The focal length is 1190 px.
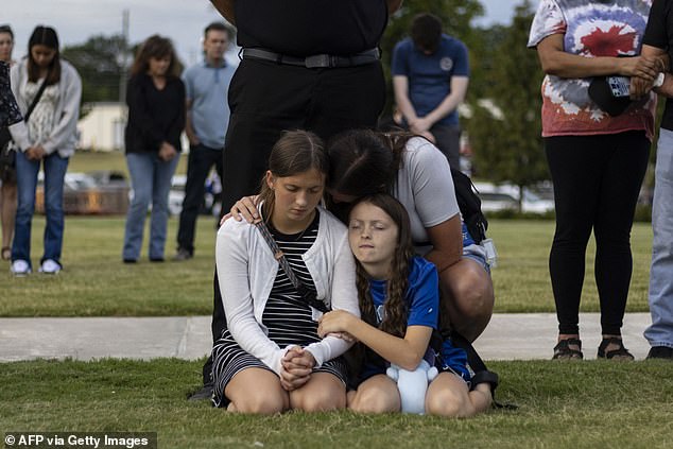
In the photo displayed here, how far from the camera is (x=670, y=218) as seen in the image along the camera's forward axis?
5.59m

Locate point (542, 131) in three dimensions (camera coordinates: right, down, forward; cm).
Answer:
(101, -46, 580)

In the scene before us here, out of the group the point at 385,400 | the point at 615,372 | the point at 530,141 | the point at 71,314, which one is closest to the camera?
the point at 385,400

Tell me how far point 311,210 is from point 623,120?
189cm

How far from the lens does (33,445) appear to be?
366 cm

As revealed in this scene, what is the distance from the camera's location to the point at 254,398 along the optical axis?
4.16 meters

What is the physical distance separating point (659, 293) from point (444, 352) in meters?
1.55

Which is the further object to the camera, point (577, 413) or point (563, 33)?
point (563, 33)

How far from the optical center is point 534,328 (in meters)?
6.71

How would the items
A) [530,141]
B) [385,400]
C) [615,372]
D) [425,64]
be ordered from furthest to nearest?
[530,141] > [425,64] > [615,372] > [385,400]

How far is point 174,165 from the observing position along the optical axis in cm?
1111

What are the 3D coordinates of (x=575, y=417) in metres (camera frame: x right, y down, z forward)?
(0.85, 0.68, 4.20)

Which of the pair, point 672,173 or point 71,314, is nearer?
point 672,173

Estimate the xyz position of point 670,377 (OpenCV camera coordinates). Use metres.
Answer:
(1.41, 0.65, 5.02)

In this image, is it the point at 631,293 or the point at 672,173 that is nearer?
the point at 672,173

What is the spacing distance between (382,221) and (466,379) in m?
0.70

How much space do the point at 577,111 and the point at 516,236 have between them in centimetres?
1041

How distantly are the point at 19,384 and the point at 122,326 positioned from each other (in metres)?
1.89

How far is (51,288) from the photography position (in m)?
8.47

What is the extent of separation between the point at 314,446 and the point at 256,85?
162 cm

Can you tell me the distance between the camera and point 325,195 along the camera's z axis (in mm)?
4582

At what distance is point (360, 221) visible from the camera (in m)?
4.41

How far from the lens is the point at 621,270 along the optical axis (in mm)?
5664
